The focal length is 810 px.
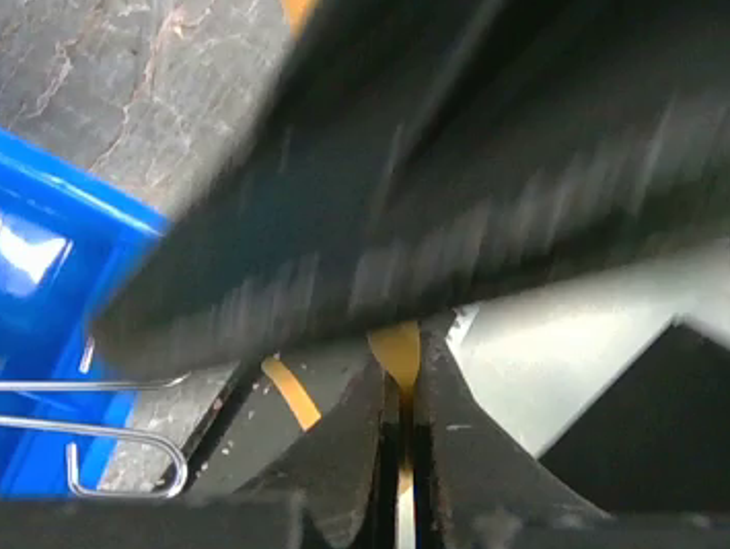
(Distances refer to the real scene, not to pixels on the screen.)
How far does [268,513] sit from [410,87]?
2.29 inches

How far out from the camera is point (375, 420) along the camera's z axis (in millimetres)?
97

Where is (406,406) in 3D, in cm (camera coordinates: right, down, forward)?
(0.6, 1.7, 10.7)

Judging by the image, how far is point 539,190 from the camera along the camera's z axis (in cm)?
6.4

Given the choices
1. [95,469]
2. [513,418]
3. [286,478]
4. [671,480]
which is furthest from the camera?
[513,418]

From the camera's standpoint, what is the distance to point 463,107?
0.250 feet

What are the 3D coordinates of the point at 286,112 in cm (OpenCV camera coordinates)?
(-0.9, -1.8, 9.0)

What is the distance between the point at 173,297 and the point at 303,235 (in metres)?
0.016

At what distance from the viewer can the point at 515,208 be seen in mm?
64

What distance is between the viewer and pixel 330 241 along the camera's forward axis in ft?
0.251

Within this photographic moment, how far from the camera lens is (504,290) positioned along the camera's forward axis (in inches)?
2.61

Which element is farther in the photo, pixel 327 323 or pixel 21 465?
pixel 21 465

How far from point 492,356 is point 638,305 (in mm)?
189

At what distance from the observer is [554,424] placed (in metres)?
0.669

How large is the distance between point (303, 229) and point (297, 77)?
0.066 feet

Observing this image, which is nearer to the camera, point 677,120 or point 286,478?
point 677,120

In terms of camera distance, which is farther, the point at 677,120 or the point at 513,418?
the point at 513,418

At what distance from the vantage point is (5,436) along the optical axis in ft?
1.333

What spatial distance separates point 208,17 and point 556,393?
0.408 m

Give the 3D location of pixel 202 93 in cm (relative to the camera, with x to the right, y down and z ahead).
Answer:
(-9.1, -10.2, 45.6)

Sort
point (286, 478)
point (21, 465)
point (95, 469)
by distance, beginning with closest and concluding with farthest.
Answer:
point (286, 478), point (95, 469), point (21, 465)

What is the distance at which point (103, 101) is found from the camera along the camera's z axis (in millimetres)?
423
